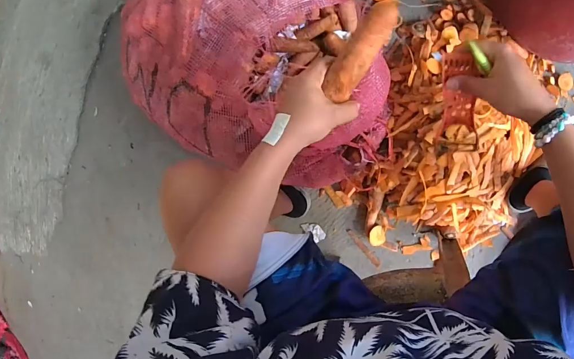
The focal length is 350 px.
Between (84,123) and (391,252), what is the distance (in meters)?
1.133

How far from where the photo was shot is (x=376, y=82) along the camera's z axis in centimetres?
60.4

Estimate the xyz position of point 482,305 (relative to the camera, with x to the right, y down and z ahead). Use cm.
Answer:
(22.2, 15.7, 34.8)

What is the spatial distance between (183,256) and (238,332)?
132 millimetres

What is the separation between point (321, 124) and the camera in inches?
14.40

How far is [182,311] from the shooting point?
25.5 cm

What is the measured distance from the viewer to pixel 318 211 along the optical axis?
0.836 meters

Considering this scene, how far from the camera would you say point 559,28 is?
1.531 feet

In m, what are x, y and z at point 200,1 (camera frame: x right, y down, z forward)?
(-0.190, -0.343, 0.619)

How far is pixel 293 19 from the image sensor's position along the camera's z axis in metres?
0.680

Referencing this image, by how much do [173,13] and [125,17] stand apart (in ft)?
0.542

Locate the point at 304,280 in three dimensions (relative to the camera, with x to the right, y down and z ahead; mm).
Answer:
(18, 122, 414)

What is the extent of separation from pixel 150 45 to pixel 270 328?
59.9 centimetres

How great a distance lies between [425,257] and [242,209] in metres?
0.557

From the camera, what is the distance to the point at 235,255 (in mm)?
351

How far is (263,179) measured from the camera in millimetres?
354

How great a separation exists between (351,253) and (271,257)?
1.457ft

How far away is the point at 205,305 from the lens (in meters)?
0.274
